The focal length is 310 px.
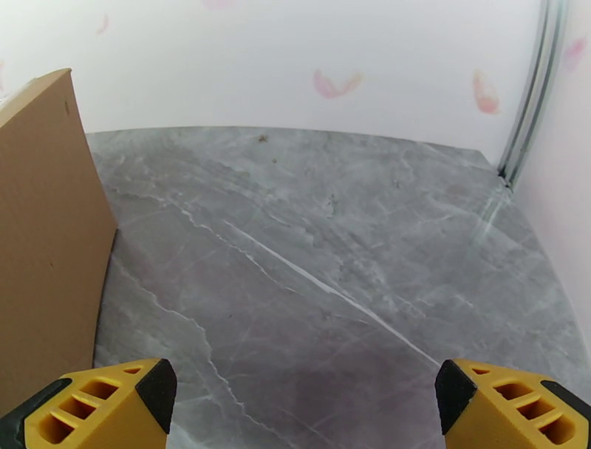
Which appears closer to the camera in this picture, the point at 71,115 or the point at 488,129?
the point at 71,115

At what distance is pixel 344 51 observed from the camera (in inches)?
14.12

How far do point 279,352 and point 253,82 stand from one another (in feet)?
1.133

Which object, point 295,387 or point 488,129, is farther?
point 488,129

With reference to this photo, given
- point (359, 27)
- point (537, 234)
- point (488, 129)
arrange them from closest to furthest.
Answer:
point (359, 27), point (537, 234), point (488, 129)

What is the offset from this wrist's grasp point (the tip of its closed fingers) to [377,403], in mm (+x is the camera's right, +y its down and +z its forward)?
(44, 64, 79)

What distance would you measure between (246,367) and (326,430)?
67mm

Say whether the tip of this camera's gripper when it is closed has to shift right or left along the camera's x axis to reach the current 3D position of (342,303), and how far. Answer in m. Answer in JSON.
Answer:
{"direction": "right", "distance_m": 0.026}

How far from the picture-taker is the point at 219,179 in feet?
1.097

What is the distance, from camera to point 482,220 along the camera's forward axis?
0.310 m

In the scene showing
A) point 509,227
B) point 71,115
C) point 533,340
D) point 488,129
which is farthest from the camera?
point 488,129

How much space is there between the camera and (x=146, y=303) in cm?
21.3

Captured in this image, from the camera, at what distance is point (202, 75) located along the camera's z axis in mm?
383

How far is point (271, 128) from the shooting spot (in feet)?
1.417

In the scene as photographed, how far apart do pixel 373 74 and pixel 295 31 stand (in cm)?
11.9

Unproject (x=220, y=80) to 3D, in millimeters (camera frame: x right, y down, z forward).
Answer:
(-116, -201, 389)

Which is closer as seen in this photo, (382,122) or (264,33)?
(264,33)

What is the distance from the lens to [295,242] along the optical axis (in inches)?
10.68

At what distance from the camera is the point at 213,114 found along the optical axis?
0.423 metres

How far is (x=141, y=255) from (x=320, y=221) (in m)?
0.168

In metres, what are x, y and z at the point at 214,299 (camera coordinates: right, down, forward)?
(-0.067, 0.055, 0.222)

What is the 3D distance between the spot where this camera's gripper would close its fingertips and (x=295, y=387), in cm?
10.3

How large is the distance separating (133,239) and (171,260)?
0.175 feet

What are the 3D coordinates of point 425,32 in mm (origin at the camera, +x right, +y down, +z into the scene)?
(161, -255, 329)

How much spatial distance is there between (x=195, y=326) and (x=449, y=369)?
0.572 feet

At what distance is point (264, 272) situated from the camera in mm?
245

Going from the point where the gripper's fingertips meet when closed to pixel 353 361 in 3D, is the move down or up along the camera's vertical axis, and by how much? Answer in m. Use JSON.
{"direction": "down", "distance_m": 0.042}
